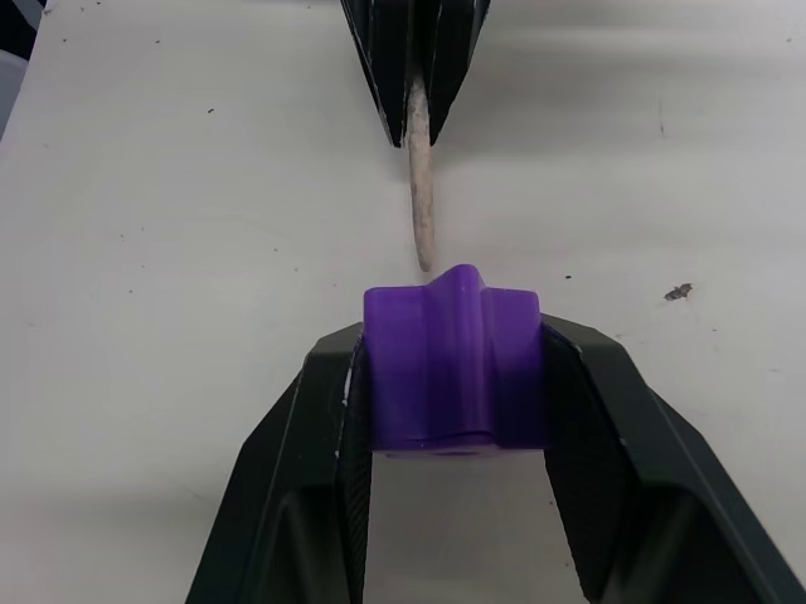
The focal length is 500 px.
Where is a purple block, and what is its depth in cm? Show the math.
Location: (451, 342)
Opposite edges: (370, 367), (540, 354)
Size in pixels = sqrt((540 - 370)^2 + (367 - 354)^2) = 170 px
Actual size ≈ 2.9 cm
Distance = focal length * actual size / size in pixels = 500 * 2.9 / 170 = 8.5 cm
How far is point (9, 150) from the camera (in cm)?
12.5
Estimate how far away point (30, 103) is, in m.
0.13
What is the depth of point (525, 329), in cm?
8.4
